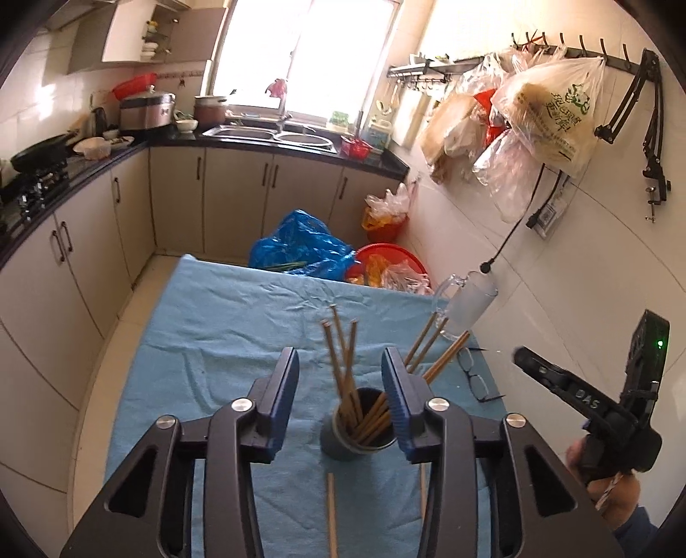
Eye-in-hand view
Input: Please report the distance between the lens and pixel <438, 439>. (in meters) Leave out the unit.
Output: 0.065
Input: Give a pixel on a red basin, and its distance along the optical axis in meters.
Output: <388, 262>, 1.014m
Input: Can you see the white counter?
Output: no
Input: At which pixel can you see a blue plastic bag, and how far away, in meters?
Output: <300, 247>, 0.882m
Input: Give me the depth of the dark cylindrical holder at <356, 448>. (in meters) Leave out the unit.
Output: 0.255
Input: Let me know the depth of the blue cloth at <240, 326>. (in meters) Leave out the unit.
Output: 0.429
